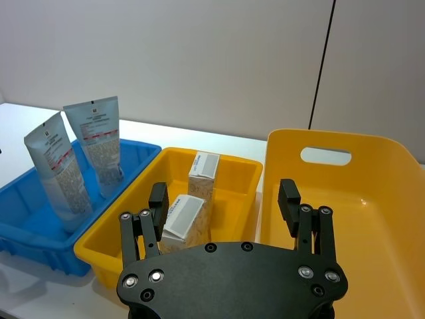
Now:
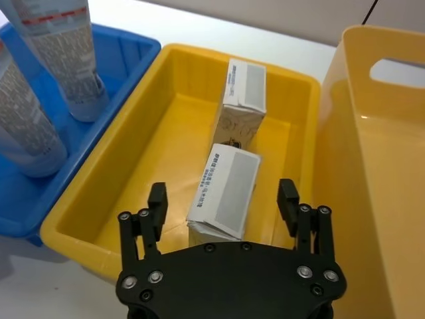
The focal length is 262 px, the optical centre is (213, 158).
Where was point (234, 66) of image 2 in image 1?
[199, 155]
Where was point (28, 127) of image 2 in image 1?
[75, 194]
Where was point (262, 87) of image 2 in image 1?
[214, 165]
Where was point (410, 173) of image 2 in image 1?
[346, 227]
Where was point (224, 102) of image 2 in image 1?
[189, 173]
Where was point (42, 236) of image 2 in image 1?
[75, 250]
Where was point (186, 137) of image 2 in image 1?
hidden
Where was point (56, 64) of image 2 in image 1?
[97, 160]
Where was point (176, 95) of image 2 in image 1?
[173, 181]
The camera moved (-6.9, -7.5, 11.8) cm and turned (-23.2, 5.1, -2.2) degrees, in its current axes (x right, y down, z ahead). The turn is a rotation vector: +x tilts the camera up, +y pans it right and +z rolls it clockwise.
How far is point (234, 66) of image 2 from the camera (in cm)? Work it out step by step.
Same point in image 1: (199, 155)
Lens distortion: small
With the camera's turn undone = (199, 155) rotated by (23.2, -5.1, 2.2) degrees = (175, 40)
Disparity in x = 175 − 234 = -59 px
Pixels from centre = 175 − 213 = -38 px
Depth = (focal length × move right − pixels from centre × move ahead) / disparity = (262 × (-6.9) − (-38) × 11.8) / (-59) = (-1807.8 − (-448.4)) / (-59) = -1359.4 / (-59) = 23.0 cm
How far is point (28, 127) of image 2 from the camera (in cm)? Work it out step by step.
Same point in image 1: (75, 194)
Lens distortion: small
With the camera's turn undone = (75, 194) rotated by (23.2, -5.1, 2.2) degrees = (39, 78)
Disparity in y = 78 − 127 = -49 px
Pixels from centre = 78 − 158 = -80 px
Depth = (focal length × move down − pixels from centre × move ahead) / disparity = (262 × (-7.5) − (-80) × 11.8) / (-49) = (-1965 − (-944)) / (-49) = -1021 / (-49) = 20.8 cm
